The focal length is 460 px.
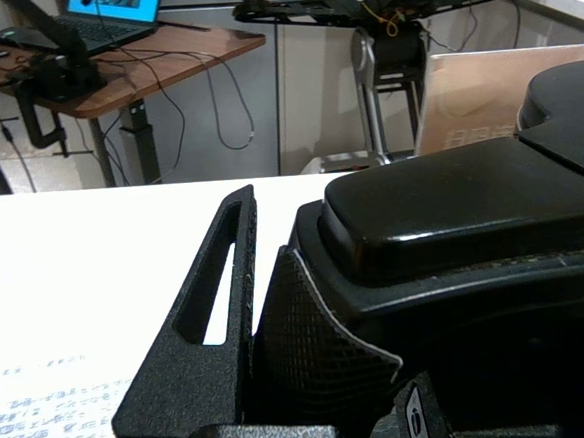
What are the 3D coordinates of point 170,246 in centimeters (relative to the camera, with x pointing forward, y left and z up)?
(36.1, 9.7, -2.2)

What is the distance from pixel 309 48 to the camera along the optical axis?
1616mm

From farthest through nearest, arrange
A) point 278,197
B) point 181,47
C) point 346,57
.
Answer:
point 346,57, point 181,47, point 278,197

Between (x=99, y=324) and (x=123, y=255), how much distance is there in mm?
71

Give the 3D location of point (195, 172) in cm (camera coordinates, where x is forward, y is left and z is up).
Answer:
(175.3, 37.2, 18.1)

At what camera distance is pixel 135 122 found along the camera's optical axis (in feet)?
3.88

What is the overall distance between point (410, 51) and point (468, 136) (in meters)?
1.10

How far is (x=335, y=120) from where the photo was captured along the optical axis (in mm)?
1797

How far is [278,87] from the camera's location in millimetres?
1667

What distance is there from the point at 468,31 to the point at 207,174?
1.03 meters

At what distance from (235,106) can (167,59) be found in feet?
2.35

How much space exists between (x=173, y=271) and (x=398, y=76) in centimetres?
110.4

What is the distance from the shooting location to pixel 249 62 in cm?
157.2

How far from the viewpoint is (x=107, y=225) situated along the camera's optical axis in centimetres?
38.1

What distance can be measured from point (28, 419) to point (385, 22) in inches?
47.40

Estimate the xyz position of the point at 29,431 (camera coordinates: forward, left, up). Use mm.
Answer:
(226, 135, -109)

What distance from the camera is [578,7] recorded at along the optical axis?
112.7 centimetres

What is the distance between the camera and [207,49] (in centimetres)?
100.8

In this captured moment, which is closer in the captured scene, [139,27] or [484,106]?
[484,106]

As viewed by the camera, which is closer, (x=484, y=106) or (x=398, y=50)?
(x=484, y=106)

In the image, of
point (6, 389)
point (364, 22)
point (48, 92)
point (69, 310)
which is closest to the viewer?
point (6, 389)

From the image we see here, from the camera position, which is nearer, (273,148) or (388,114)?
(388,114)

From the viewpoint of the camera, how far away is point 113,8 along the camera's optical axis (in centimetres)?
114.8
